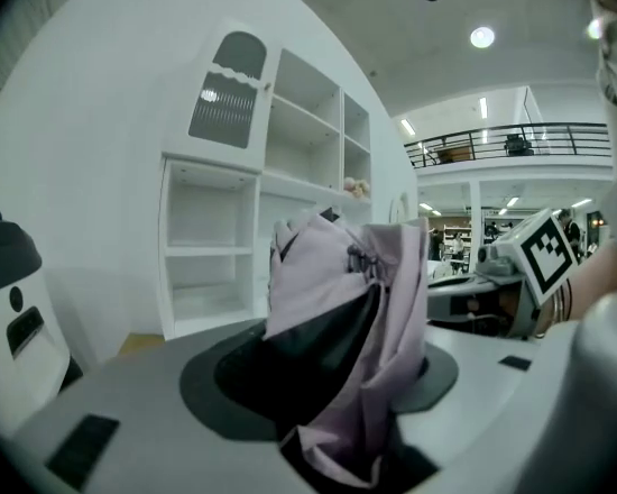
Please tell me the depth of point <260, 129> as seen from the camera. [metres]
0.478
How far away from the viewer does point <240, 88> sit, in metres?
0.407
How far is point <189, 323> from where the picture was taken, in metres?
0.479
